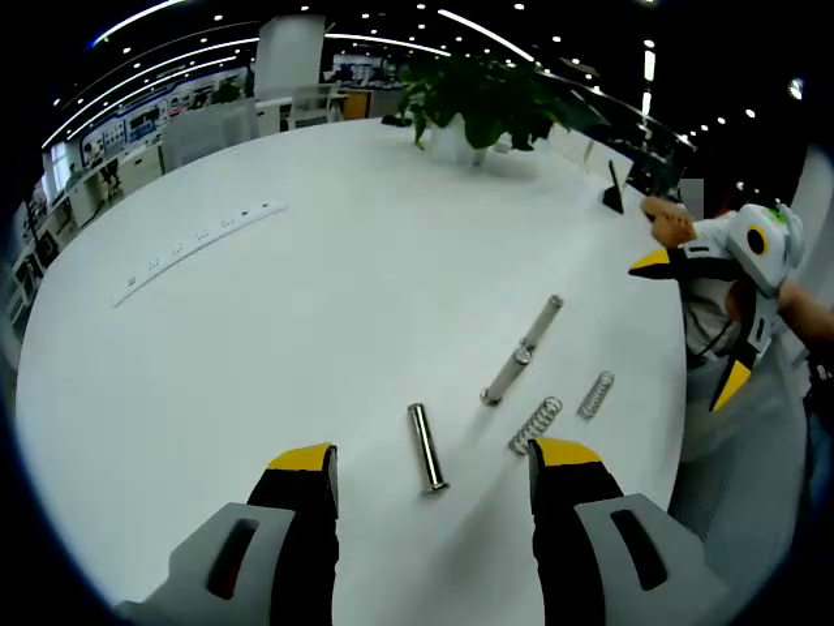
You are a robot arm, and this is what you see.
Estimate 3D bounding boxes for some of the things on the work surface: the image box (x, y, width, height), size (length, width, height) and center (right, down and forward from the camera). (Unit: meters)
- metal pin: [480, 346, 52, 60], [0.014, 0.012, 0.060], [0.056, 0.045, 0.174] m

